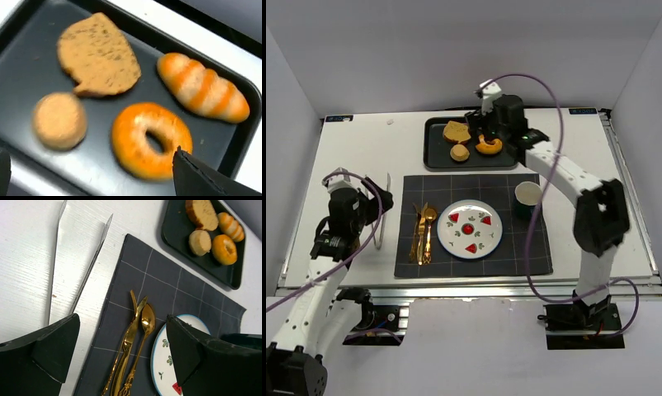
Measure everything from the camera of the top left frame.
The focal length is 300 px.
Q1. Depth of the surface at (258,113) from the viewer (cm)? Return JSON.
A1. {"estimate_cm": 39.4}

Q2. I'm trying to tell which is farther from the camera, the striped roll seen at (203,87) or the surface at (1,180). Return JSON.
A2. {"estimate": "striped roll seen at (203,87)"}

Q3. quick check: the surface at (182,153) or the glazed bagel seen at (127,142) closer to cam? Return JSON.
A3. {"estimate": "surface at (182,153)"}

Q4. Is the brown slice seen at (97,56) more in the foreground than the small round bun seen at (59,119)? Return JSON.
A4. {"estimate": false}

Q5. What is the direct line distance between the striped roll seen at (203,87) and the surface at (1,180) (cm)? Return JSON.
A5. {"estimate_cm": 29.3}

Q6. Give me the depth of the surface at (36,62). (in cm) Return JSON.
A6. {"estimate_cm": 39.0}

